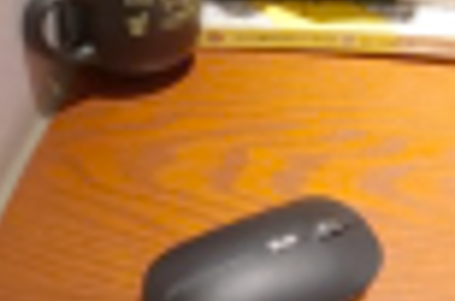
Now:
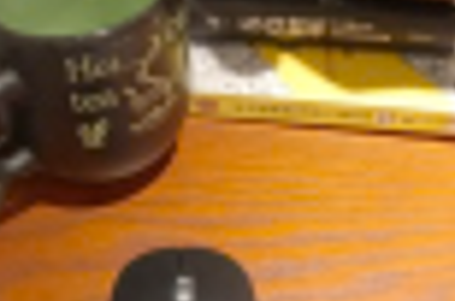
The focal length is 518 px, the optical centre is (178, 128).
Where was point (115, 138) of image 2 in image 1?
[151, 30]
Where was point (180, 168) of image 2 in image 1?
[196, 77]
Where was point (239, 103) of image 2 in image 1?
[238, 34]
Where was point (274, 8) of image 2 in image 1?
out of view
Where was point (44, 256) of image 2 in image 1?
[96, 127]
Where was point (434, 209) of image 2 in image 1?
[388, 97]
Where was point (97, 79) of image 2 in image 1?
out of view
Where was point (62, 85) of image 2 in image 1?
out of view
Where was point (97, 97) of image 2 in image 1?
out of view
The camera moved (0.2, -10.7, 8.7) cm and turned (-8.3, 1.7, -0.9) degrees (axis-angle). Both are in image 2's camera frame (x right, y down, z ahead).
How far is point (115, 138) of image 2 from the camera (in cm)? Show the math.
In image 1: (151, 30)
Lens distortion: small
Without the rotation = (151, 30) rotated by (8.3, -1.7, 0.9) degrees = (136, -51)
Parallax in y = -51 - 138 = -189 px
Pixels from centre = -51 - 128 = -179 px
Depth = (focal length * move down - pixels from centre * move ahead) / parallax = (518 * (-10.7) - (-179) * 8.7) / (-189) = (-5542.6 - (-1557.3)) / (-189) = -3985.3 / (-189) = 21.1 cm
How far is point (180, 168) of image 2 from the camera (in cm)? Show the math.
In image 1: (196, 77)
Lens distortion: small
Without the rotation = (196, 77) rotated by (8.3, -1.7, 0.9) degrees = (182, 0)
Parallax in y = 0 - 168 = -168 px
Pixels from centre = 0 - 128 = -128 px
Depth = (focal length * move down - pixels from centre * move ahead) / parallax = (518 * (-10.7) - (-128) * 8.7) / (-168) = (-5542.6 - (-1113.6)) / (-168) = -4429 / (-168) = 26.4 cm
